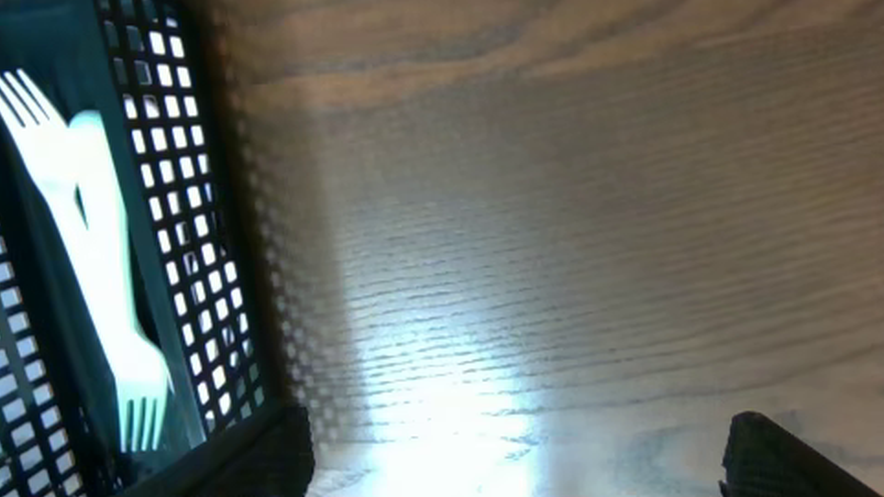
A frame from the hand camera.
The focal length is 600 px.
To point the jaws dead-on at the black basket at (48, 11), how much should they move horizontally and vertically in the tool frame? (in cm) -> left 20.9 cm, up 5.3 cm
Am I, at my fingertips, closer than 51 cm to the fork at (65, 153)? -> yes
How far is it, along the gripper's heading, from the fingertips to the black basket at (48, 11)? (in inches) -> 8.2 in
